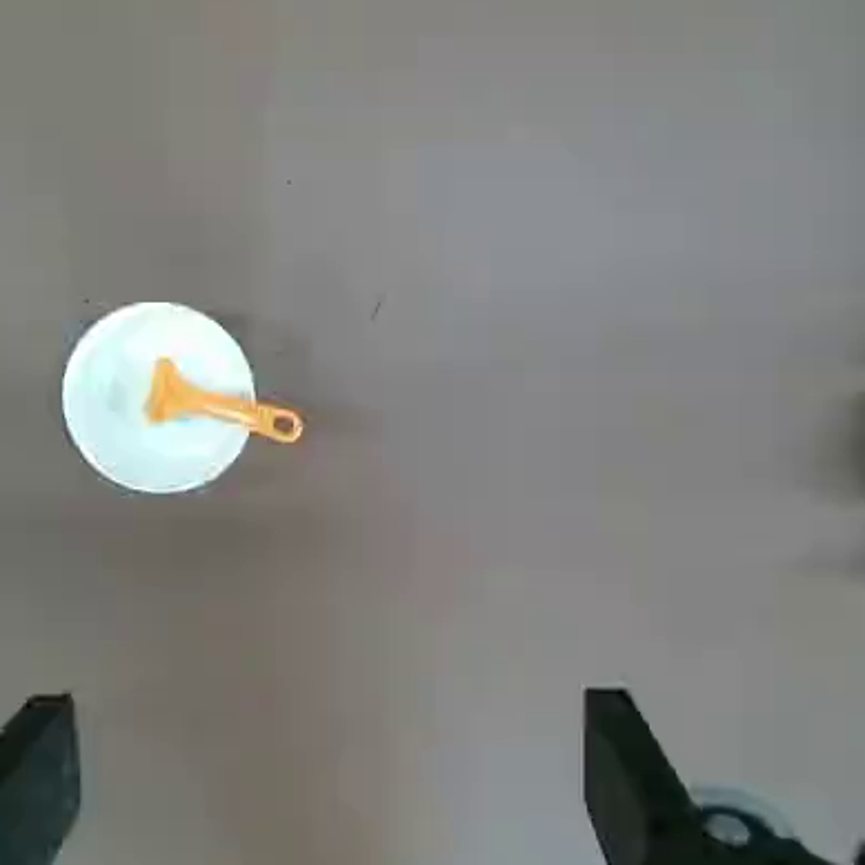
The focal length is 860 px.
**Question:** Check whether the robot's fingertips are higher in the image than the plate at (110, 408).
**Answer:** no

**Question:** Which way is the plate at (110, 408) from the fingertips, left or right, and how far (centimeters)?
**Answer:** 17.3 centimeters to the left

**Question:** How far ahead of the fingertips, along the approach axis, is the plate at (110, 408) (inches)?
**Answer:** 16.1 inches

